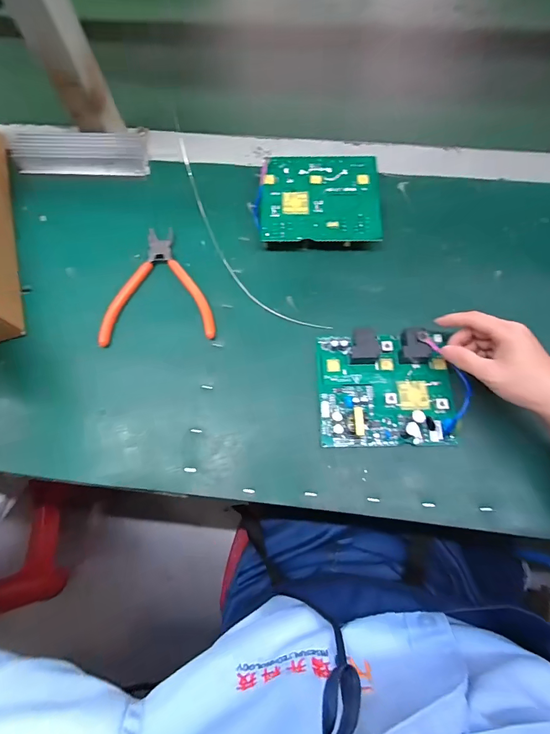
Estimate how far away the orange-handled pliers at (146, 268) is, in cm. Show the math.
Opposite edges: (97, 333), (216, 333)
Actual size across the line of sight ≈ 13.3 cm
Apparent size = 216 - 97 = 119 px
Focal length ≈ 370 px
Distance = focal length · actual size / apparent size = 370 · 13.3 / 119 = 41.4 cm
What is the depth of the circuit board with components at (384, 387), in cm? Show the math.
Opposite edges: (318, 387), (471, 387)
Actual size across the line of sight ≈ 15.0 cm
Apparent size = 471 - 318 = 153 px
Distance = focal length · actual size / apparent size = 370 · 15.0 / 153 = 36.3 cm
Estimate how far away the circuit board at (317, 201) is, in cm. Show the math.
Opposite edges: (252, 207), (380, 207)
Actual size across the line of sight ≈ 14.9 cm
Apparent size = 380 - 252 = 128 px
Distance = focal length · actual size / apparent size = 370 · 14.9 / 128 = 43.1 cm
